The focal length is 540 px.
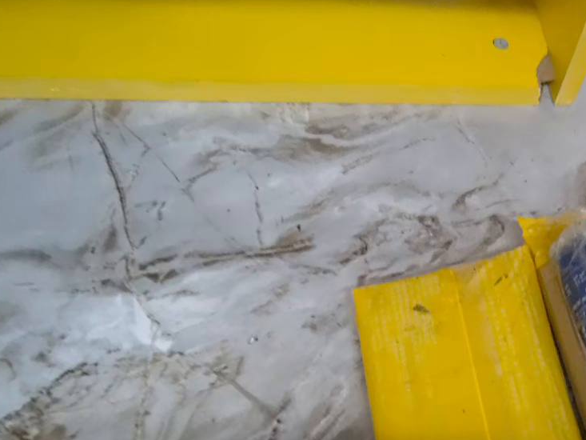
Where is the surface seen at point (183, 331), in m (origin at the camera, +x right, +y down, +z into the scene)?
(-0.046, 0.047, 0.252)

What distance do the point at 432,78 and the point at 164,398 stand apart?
21.6cm

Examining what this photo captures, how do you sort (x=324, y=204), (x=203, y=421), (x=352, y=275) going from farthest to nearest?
(x=324, y=204)
(x=352, y=275)
(x=203, y=421)

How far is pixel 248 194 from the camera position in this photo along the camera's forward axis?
0.295 m

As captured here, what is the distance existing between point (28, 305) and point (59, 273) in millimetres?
18

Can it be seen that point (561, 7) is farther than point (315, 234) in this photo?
Yes

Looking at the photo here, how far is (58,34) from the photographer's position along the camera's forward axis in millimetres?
352

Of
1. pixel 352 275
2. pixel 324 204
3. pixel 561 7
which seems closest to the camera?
pixel 352 275

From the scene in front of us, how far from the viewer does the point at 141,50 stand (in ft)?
1.125

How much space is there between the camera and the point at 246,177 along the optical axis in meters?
0.302

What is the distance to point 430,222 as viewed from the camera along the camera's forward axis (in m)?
0.277

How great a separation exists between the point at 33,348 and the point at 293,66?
0.610 ft

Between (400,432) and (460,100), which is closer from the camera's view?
(400,432)

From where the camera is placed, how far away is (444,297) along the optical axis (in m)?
0.220

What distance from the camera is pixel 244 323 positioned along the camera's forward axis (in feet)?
0.827

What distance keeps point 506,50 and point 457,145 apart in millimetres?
73

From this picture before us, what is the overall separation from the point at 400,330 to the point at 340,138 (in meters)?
0.128

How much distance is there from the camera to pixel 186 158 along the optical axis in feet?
1.022

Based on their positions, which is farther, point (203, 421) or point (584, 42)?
point (584, 42)

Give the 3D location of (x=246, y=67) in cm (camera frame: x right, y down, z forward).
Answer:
(-2.0, -7.4, 33.3)

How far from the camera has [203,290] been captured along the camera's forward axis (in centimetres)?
26.4

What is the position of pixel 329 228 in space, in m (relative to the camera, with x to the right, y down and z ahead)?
(0.020, 0.005, 0.279)

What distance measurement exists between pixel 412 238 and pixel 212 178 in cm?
10.5
